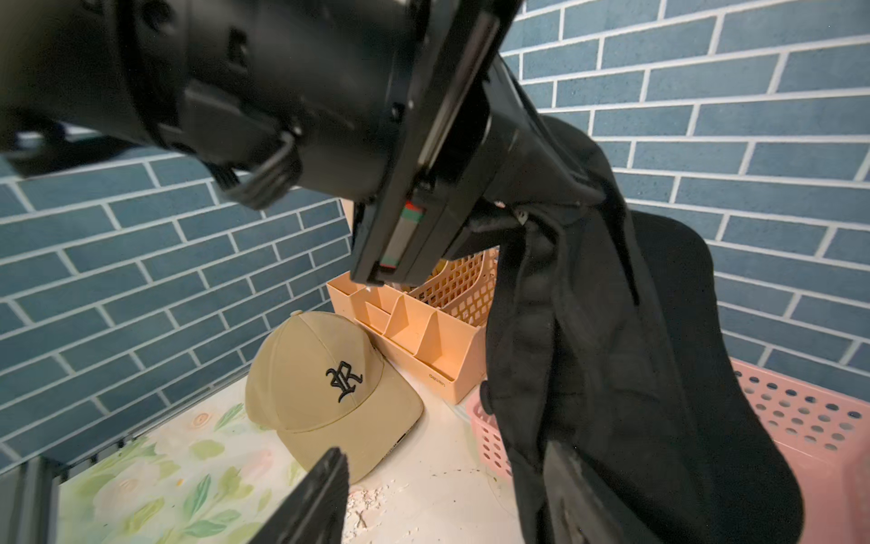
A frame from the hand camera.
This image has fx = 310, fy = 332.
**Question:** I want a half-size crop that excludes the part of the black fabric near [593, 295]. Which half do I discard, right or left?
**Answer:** right

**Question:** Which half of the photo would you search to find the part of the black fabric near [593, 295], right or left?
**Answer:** right

